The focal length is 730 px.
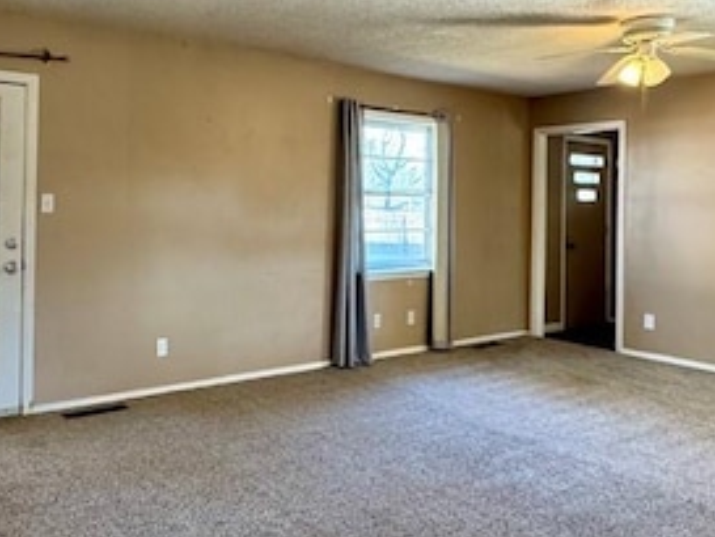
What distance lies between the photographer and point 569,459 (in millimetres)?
4003

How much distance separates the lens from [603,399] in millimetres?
5222

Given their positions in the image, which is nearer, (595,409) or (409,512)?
(409,512)

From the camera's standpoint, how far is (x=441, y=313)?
22.0 feet

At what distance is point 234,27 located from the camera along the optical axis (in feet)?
15.0

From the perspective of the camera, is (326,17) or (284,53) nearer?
(326,17)

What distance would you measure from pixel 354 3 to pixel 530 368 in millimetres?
3390

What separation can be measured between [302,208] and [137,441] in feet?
7.71

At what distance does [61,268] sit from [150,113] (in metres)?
1.18

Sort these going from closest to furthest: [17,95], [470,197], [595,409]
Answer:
[17,95] < [595,409] < [470,197]

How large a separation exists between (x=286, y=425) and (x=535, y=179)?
424 cm

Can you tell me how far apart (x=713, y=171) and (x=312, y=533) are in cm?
470

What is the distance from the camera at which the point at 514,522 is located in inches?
127

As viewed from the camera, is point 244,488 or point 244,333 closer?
point 244,488

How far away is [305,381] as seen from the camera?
215 inches

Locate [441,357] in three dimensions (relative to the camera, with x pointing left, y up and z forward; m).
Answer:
(-0.69, -0.74, 6.44)

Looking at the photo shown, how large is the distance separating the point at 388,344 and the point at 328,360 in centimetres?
73

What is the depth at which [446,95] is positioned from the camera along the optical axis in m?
6.71

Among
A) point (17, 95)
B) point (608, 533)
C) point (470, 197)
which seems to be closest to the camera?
point (608, 533)

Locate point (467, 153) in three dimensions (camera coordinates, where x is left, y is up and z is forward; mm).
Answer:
(-1015, 1116, 6952)

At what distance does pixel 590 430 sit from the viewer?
4511 mm

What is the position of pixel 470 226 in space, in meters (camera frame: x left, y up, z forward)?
(-1.04, 0.42, 7.03)

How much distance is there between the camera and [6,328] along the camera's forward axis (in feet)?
14.0
